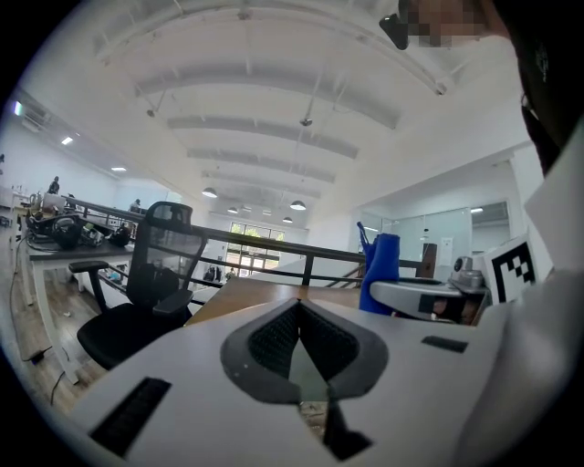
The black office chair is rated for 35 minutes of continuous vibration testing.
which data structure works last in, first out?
a stack

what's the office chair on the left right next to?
a cluttered table

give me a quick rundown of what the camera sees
A white gripper with dark textured jaws is in the foreground, over a wooden surface with a blue object and a black-and-white marker to the right. A black mesh office chair and a cluttered table are on the left, and part of a person shows at the top right. Behind is a bright white room with an arched ceiling, hanging lamps and a dark railing.

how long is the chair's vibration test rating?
The chair is rated for 35 minutes of continuous vibration testing.

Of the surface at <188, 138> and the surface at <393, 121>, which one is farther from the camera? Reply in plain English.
From the camera's viewpoint, the farther of the surface at <393, 121> and the surface at <188, 138> is the surface at <188, 138>.

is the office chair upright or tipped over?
upright

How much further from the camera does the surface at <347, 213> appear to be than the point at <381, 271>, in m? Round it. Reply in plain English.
Subtracting the depth of the point at <381, 271> from that of the surface at <347, 213> gives 3.7 metres.

